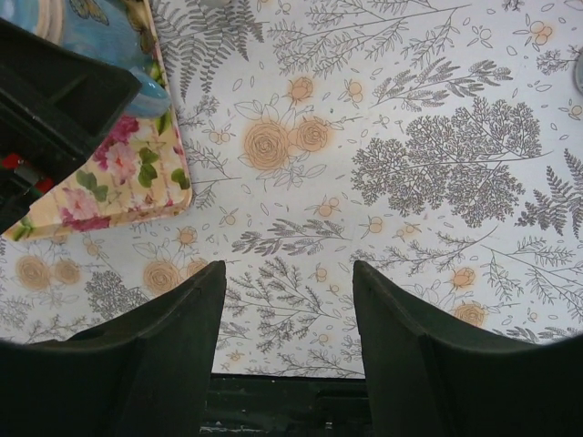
Question: Is the Euclidean distance from the gripper fingertips to the floral tray near x=134, y=181 greater than 10 cm? Return a boolean.
Answer: true

Question: In this photo, is the mug near x=106, y=31 on the right or the left side of the gripper?
Answer: left

Question: In image coordinates, must the floral tray near x=134, y=181 move up or down to reach the mug near x=106, y=31?
Answer: up

